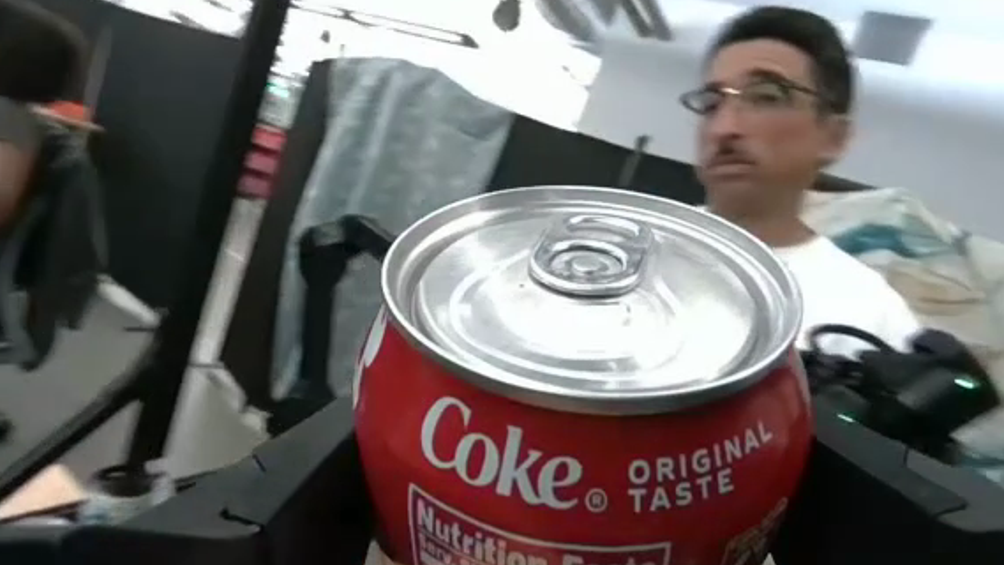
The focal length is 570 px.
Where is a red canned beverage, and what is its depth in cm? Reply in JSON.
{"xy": [583, 394], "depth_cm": 6.4}
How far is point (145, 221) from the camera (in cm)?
341.9
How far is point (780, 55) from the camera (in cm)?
63.3
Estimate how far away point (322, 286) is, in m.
0.770
